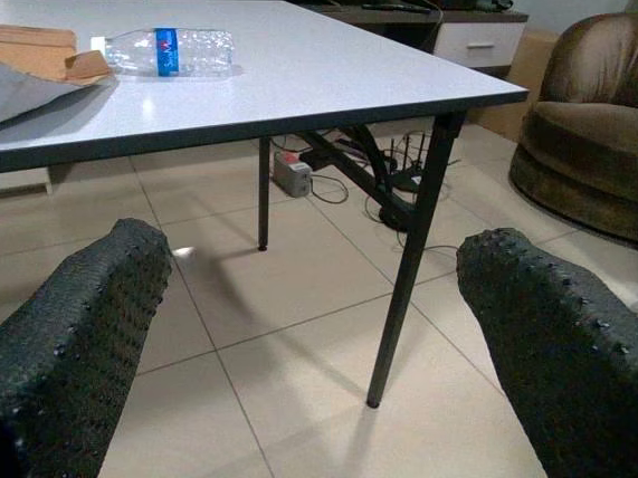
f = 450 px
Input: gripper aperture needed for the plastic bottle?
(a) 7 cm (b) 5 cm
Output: b
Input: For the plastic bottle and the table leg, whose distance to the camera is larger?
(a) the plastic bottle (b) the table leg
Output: b
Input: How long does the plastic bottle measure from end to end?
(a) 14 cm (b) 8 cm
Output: a
